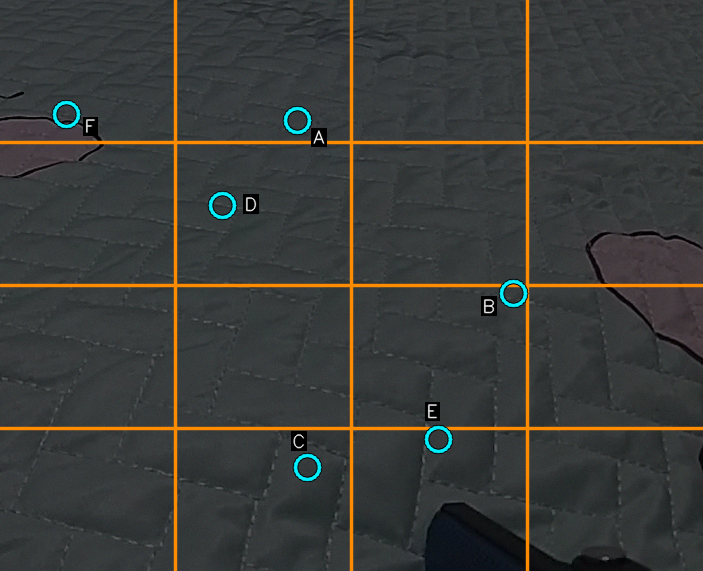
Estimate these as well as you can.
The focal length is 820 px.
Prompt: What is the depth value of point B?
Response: Around 209 millimeters.

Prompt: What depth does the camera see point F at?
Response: Around 272 millimeters.

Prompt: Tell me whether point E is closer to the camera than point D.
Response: Yes.

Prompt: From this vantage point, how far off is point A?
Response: Around 284 millimeters.

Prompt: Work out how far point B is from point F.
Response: Around 168 millimeters.

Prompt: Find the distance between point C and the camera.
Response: Around 151 millimeters.

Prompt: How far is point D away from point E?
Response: Around 101 millimeters.

